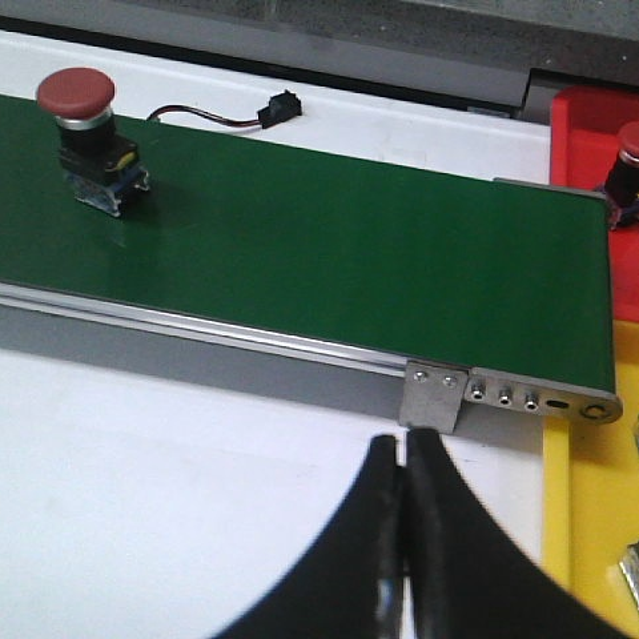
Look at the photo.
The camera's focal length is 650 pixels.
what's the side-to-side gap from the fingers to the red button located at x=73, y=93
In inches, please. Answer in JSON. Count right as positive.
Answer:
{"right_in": -6.7}
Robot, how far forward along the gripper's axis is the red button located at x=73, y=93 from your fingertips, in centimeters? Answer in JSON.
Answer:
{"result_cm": 25.0}
